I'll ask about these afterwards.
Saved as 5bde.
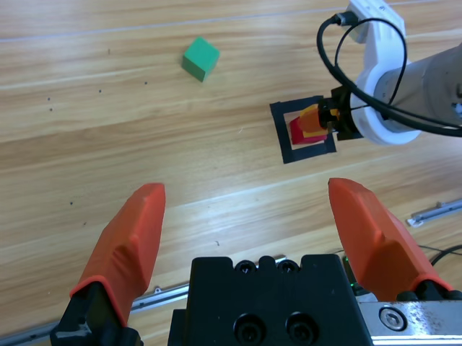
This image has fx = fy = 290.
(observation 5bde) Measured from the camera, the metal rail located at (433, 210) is 51.1cm away.
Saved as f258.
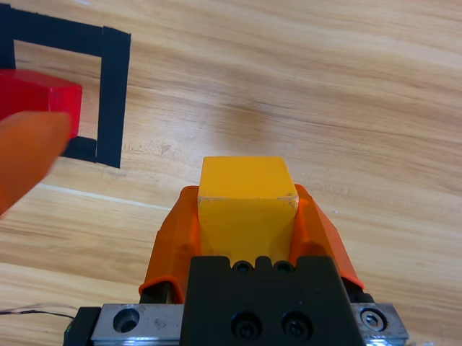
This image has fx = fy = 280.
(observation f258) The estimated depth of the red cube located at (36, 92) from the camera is 17.3cm.
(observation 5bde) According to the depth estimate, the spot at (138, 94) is 42.7cm from the camera.
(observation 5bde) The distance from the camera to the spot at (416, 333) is 6.9cm.
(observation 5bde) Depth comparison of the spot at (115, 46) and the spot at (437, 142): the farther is the spot at (437, 142).
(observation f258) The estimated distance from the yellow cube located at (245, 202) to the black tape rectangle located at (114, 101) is 15.1cm.
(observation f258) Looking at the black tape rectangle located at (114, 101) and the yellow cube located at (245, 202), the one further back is the black tape rectangle.
